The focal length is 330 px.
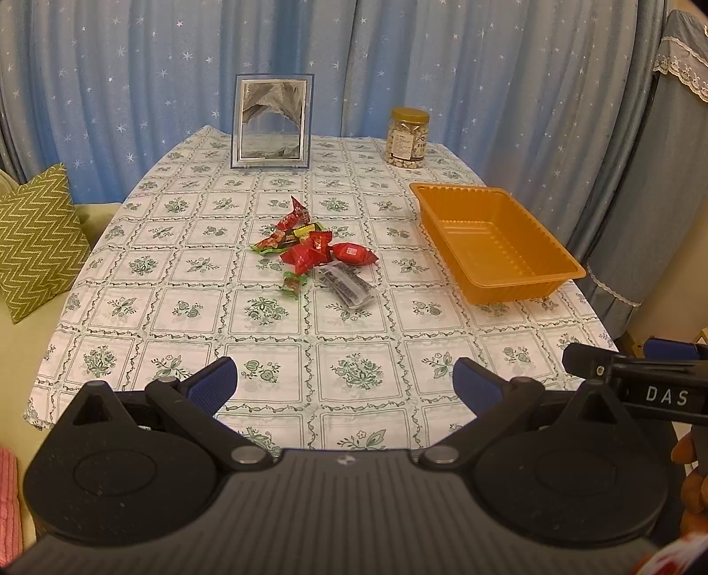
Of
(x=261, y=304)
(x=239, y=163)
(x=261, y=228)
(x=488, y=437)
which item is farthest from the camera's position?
(x=239, y=163)

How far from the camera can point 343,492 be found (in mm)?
50

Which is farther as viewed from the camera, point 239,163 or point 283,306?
point 239,163

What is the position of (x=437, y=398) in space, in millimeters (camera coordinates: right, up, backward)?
(95, -122, -315)

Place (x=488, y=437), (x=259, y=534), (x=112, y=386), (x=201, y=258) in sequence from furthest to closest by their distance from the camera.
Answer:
1. (x=201, y=258)
2. (x=112, y=386)
3. (x=488, y=437)
4. (x=259, y=534)

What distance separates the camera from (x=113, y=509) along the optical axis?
0.036m

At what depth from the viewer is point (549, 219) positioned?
128.5 cm

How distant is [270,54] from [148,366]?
2.921 ft

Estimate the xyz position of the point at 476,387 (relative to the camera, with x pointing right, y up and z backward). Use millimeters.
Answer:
(49, -40, -111)

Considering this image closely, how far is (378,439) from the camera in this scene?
279 mm

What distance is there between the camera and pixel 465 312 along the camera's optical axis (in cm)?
41.1

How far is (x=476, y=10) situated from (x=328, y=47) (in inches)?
19.88

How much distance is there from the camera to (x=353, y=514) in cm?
4.5

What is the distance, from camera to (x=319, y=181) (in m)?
0.662

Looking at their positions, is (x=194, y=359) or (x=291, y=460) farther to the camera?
(x=194, y=359)

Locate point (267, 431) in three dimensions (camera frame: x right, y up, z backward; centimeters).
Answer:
(-7.1, -14.0, -27.7)

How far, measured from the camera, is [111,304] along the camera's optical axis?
0.361 metres

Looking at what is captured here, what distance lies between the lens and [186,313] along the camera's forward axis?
1.213ft

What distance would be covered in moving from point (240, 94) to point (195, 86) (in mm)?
341

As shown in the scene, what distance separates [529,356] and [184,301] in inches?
17.32

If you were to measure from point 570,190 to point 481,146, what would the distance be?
506mm

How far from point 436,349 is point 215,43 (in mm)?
959

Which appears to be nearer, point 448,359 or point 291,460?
point 291,460
